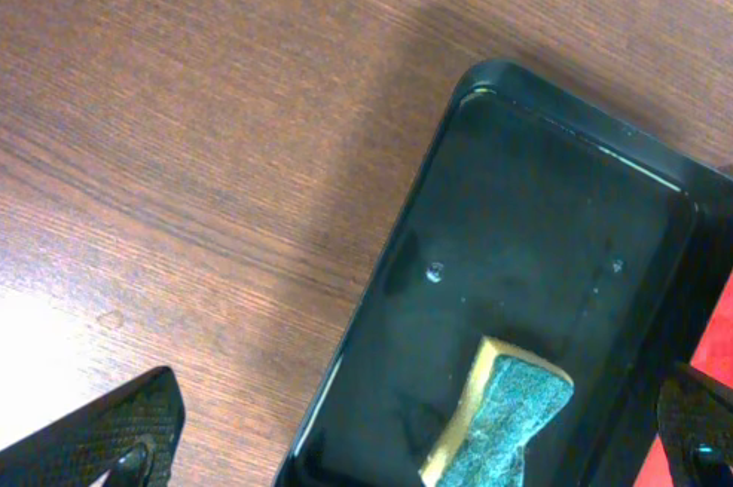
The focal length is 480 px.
From the fingertips, the distance to the black tray at (588, 262) comes to twenty-three centimetres.
